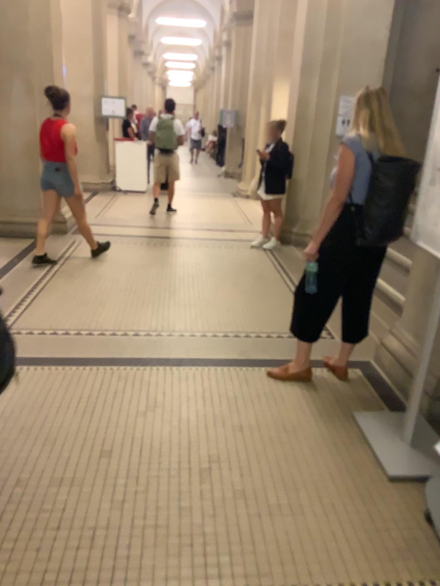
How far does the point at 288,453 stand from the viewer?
224cm

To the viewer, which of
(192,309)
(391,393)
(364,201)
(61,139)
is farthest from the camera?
(61,139)

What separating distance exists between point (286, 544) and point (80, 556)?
73 centimetres

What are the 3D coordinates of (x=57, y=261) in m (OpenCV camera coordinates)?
(-1.62, -0.26, 4.85)

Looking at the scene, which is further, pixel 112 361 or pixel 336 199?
pixel 112 361

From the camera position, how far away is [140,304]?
12.8 ft

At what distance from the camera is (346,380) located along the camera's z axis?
9.60 ft

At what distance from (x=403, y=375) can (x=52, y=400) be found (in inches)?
76.4

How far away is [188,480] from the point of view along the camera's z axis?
80.0 inches

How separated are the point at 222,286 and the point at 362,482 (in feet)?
8.40

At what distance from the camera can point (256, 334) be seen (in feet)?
11.4

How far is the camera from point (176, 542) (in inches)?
68.1

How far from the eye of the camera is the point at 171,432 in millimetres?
2344

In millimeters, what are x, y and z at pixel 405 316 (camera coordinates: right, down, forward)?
(1318, 208, 3416)

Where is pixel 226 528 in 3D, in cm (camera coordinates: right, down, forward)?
(3, 91, 180)

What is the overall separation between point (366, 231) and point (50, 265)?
10.6 ft

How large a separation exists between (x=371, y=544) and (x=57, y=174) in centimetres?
406

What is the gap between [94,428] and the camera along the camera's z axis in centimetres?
234

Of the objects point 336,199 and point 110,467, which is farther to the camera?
point 336,199

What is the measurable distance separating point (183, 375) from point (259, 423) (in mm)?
627

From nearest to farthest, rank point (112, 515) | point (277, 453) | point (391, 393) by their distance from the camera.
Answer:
1. point (112, 515)
2. point (277, 453)
3. point (391, 393)

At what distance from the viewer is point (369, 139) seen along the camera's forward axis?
98.0 inches
